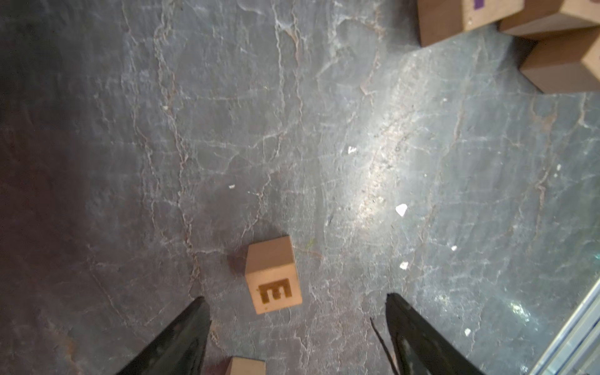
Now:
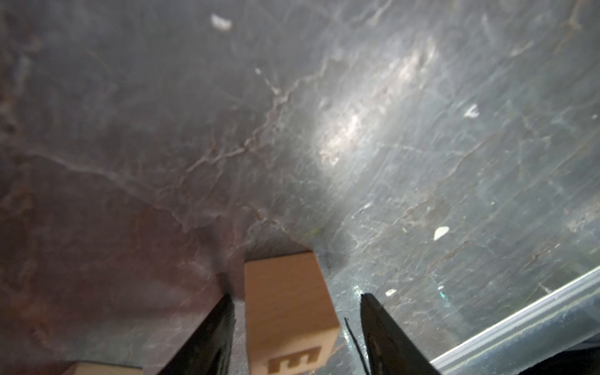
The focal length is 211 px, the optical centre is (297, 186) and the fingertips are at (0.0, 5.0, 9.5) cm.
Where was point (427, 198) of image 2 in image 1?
[367, 196]
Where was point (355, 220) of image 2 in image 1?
[331, 226]
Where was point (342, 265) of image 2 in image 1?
[345, 256]
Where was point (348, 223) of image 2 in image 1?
[328, 230]
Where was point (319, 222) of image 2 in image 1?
[310, 235]
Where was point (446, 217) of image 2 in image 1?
[394, 199]
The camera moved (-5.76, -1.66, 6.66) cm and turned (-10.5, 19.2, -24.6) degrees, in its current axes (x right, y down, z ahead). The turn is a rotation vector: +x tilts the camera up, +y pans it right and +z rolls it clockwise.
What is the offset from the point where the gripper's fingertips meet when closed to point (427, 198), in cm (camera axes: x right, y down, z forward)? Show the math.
Same point in image 1: (367, 196)
Lens distortion: small
With the camera's turn undone = (367, 196) rotated by (10.5, -19.2, 24.6) degrees = (294, 171)
Disparity in x = 294 - 427 = -133 px
Pixels from centre = 294 - 297 = -3 px
Depth = (focal length * move right - pixels from centre * move ahead) / disparity = (211 * (-5.76) - (-3) * 6.66) / (-133) = (-1215.36 - (-19.98)) / (-133) = -1195.38 / (-133) = 9.0 cm
Right of the camera = (x - centre x) * depth / focal length = (427 - 297) * 9.0 / 211 = 5.5 cm
Down from the camera = (y - centre y) * depth / focal length = (198 - 186) * 9.0 / 211 = 0.5 cm
From the fingertips = (right, down, depth) - fingertips = (5.5, 0.5, 9.0) - (0.0, 5.0, 9.5) = (5.5, -4.5, -0.5) cm
Between the fingers? no
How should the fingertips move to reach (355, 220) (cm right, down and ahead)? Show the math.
Same point in image 1: (331, 226)
Lens distortion: small
With the camera's turn undone = (331, 226) rotated by (10.5, -19.2, 24.6) degrees = (250, 183)
Disparity in x = 250 - 355 = -105 px
Pixels from centre = 250 - 297 = -47 px
Depth = (focal length * move right - pixels from centre * move ahead) / disparity = (211 * (-5.76) - (-47) * 6.66) / (-105) = (-1215.36 - (-313.02)) / (-105) = -902.34 / (-105) = 8.6 cm
Right of the camera = (x - centre x) * depth / focal length = (355 - 297) * 8.6 / 211 = 2.4 cm
Down from the camera = (y - centre y) * depth / focal length = (220 - 186) * 8.6 / 211 = 1.4 cm
From the fingertips = (right, down, depth) - fingertips = (2.4, 1.4, 8.6) - (0.0, 5.0, 9.5) = (2.4, -3.6, -0.9) cm
Between the fingers? no
